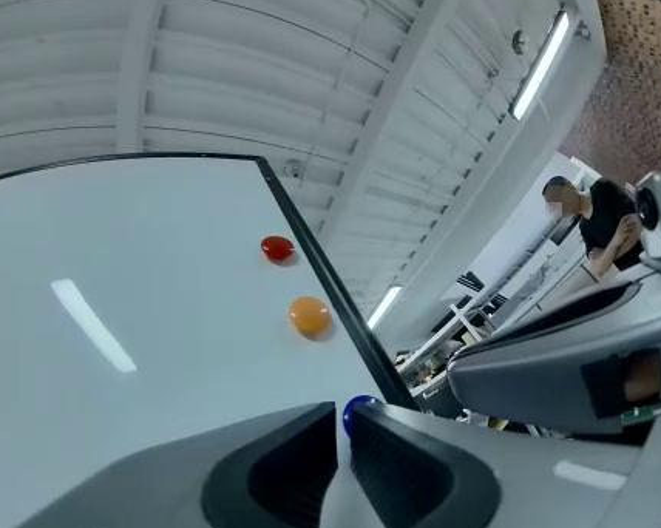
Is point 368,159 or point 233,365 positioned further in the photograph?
point 368,159

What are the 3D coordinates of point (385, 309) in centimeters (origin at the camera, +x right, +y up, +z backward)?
(68.1, -56.1, -280.9)

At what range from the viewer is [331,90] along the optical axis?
1.318 m

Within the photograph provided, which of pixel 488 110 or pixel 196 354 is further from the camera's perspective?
pixel 488 110

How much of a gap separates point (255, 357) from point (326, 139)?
1.696m

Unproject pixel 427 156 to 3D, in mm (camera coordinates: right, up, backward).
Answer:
(871, 998, -1978)

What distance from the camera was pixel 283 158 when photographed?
152.4 cm

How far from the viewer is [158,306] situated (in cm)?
14.4

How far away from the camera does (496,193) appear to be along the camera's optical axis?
236.0 centimetres

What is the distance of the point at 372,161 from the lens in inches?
63.14

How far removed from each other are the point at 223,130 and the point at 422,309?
3592 millimetres

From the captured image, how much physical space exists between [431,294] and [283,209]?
3.619 metres

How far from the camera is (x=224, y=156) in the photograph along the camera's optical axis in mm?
347

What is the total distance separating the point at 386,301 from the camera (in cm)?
272.0

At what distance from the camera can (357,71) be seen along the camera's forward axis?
1279 millimetres

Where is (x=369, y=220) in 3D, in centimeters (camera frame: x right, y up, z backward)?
(38.1, 43.3, -225.3)

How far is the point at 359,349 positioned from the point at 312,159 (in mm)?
1679

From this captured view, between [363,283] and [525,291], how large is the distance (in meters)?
2.586

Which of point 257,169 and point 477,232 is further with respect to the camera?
point 477,232

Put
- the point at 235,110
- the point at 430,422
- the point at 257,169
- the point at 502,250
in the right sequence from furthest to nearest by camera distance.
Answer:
the point at 502,250, the point at 235,110, the point at 257,169, the point at 430,422

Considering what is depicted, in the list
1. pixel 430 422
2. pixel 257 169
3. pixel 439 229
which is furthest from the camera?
pixel 439 229

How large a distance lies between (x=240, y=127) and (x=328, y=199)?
884mm

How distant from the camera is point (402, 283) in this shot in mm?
3183
